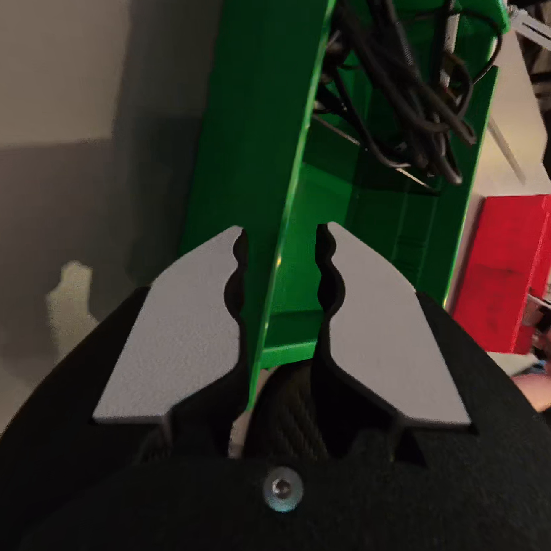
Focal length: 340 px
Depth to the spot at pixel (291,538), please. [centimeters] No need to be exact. 5 cm
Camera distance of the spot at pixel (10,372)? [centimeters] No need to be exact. 18 cm
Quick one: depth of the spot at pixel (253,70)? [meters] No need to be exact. 0.16 m
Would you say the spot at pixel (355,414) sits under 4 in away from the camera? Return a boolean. true
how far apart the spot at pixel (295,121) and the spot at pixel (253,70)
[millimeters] 51 mm
